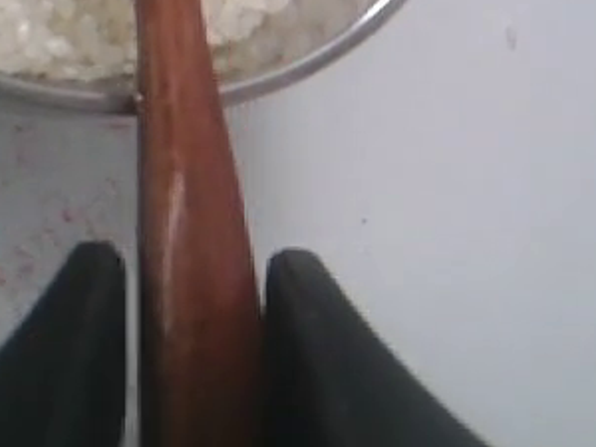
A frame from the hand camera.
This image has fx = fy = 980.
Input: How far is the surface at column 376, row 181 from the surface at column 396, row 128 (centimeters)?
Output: It comes to 1.5 centimeters.
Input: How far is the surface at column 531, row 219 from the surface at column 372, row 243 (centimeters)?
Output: It comes to 5.5 centimeters.
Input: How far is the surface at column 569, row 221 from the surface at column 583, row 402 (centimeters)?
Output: It comes to 4.7 centimeters.
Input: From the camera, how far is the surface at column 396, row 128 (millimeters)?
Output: Depth: 237 millimeters.
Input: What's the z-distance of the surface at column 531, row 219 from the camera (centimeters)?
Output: Its depth is about 26.4 centimeters.
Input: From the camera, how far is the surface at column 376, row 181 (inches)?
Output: 9.2 inches.
